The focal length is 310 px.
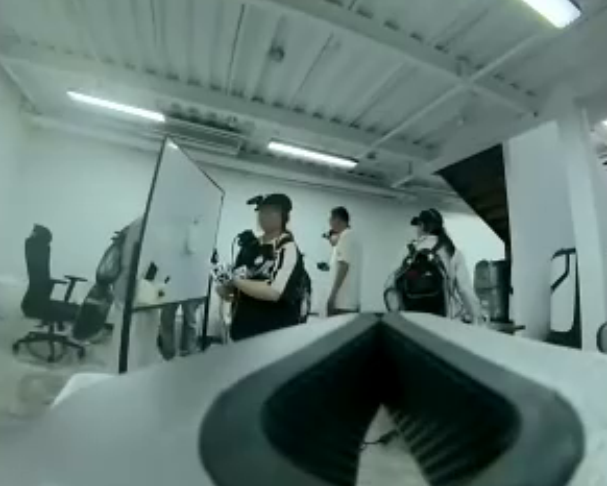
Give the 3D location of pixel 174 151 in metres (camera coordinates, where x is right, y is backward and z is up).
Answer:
(-0.708, -1.634, 0.459)

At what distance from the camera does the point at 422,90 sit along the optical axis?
2612 mm

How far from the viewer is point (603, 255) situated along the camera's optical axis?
1760 mm

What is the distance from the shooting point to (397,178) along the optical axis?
4327mm

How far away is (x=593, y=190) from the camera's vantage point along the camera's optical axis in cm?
179.2

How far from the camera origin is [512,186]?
2.813 m

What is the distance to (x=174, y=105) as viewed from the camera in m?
3.501

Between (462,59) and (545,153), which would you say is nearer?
(462,59)

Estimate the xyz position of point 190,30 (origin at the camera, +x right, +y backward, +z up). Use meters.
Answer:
(-1.022, -2.205, 1.672)

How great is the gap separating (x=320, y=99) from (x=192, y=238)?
1.976 m

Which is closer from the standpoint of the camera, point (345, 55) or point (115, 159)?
point (345, 55)

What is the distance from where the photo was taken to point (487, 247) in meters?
4.696

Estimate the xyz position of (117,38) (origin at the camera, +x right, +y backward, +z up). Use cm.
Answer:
(-182.3, -239.0, 172.7)

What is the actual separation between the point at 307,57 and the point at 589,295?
9.971 feet

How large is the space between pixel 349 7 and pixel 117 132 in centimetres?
337.8

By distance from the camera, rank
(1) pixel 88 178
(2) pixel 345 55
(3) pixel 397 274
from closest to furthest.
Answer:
(3) pixel 397 274
(2) pixel 345 55
(1) pixel 88 178

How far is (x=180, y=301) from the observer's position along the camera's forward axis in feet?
6.565

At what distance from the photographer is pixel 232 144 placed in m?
3.928

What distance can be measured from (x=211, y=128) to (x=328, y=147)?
150.7cm

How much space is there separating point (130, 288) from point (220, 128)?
9.763ft

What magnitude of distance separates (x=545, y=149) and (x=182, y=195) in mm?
3432

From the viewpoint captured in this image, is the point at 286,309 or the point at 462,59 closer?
the point at 286,309

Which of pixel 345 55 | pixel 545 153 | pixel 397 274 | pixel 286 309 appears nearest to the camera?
pixel 286 309
